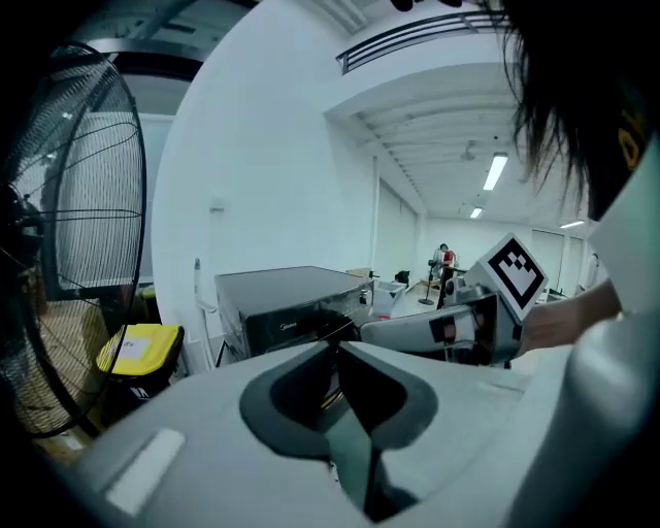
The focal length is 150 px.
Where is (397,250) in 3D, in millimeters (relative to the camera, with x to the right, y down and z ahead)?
(1513, -407, 3488)

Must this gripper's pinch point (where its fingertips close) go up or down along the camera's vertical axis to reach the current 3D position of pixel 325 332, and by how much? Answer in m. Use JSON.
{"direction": "down", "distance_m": 0.158}

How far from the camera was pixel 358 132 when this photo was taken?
1.549 meters

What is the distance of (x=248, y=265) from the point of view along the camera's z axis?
97.6cm

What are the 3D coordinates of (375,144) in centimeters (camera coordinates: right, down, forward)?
(60.7, -174.4, 183.3)

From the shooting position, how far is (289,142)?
1013 mm

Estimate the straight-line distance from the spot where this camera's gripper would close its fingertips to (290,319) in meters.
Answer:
0.305

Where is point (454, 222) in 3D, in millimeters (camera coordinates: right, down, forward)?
(4122, -1542, 4407)

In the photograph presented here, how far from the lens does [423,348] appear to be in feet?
0.384

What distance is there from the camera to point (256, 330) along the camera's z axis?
12.61 inches

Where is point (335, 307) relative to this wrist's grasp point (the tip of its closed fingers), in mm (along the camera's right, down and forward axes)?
(0, 80, 392)

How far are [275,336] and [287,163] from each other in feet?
3.995

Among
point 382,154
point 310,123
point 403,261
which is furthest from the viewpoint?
point 403,261

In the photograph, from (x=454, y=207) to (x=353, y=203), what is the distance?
14.568 ft

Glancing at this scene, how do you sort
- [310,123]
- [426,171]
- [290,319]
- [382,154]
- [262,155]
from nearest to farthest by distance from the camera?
[290,319] < [262,155] < [310,123] < [382,154] < [426,171]

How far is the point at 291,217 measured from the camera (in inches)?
46.02

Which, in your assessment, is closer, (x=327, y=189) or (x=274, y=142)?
(x=274, y=142)

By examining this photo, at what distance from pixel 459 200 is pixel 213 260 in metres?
5.278

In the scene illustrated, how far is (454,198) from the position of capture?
3.382m

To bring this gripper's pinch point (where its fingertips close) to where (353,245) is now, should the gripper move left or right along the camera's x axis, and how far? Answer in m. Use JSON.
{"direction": "right", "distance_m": 0.236}

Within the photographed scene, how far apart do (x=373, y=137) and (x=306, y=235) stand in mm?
1744

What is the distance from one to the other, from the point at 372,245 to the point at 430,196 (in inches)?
118.61

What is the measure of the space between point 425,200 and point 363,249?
350.8 cm

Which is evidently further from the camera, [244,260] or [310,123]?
[310,123]

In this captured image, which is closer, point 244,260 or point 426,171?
point 244,260

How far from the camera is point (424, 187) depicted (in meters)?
3.168

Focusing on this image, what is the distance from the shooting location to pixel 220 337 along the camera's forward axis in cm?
68.5
